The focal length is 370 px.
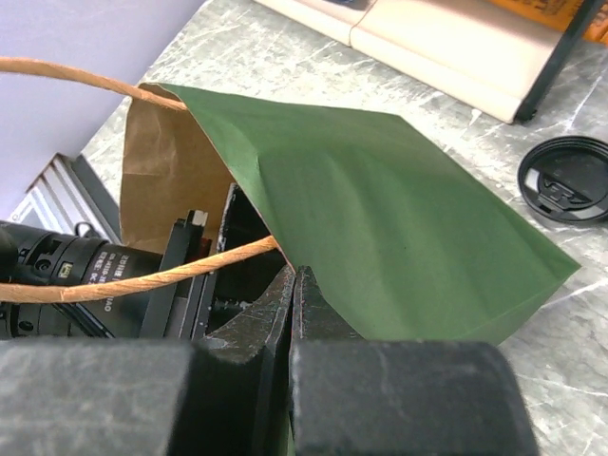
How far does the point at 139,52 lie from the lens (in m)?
0.66

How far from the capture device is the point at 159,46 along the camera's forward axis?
2.191 ft

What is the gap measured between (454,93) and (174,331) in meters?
0.39

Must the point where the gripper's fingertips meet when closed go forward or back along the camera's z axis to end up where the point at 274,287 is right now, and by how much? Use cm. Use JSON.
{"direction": "back", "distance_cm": 3.4}

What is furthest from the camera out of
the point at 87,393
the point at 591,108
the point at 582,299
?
the point at 591,108

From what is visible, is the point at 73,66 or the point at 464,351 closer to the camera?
the point at 464,351

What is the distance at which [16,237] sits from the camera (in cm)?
17.6

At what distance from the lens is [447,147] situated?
1.377ft

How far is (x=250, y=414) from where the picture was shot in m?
0.06

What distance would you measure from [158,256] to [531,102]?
1.227 feet

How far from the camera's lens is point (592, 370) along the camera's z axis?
0.32 meters

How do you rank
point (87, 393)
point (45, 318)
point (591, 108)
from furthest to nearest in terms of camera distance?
1. point (591, 108)
2. point (45, 318)
3. point (87, 393)

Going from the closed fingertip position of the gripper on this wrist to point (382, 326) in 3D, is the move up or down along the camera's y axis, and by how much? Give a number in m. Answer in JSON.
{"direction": "down", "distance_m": 0.025}

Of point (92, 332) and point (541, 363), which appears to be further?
point (541, 363)

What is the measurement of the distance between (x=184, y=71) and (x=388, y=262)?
1.874ft

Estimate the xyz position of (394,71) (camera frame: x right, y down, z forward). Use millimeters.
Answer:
(106, -195, 469)

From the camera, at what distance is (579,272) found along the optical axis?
0.34 m

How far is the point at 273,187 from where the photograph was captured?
6.20 inches

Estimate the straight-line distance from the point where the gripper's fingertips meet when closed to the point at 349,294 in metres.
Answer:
0.03

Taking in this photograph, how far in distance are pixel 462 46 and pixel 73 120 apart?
0.64 m

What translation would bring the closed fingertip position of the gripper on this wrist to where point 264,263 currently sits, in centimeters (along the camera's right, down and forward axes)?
(-1.8, 0.0, 3.6)

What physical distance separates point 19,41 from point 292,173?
1.994 feet

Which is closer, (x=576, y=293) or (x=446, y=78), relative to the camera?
(x=576, y=293)

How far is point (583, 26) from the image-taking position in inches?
12.81

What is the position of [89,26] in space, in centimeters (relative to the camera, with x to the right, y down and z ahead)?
(-34.8, -31.5, 58.0)

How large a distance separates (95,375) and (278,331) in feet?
0.17

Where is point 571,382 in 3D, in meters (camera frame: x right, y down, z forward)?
(0.231, 0.139, 0.327)
